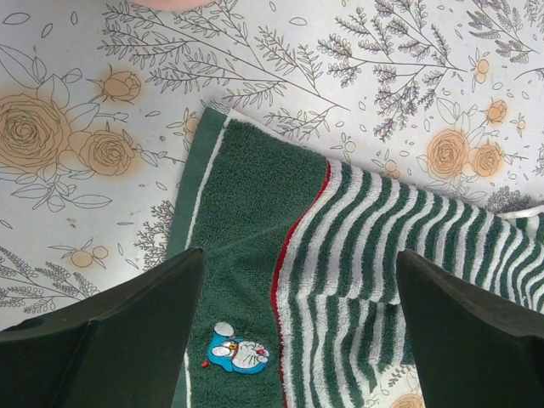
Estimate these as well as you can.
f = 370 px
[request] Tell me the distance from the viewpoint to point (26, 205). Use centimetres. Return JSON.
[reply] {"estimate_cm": 21.9}
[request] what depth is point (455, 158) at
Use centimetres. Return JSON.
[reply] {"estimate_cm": 27.8}
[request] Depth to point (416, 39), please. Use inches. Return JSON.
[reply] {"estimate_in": 9.8}
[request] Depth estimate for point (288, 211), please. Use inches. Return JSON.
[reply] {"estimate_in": 9.5}
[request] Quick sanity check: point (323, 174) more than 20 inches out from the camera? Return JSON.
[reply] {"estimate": false}
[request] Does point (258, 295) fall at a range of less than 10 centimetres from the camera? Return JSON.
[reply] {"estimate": false}
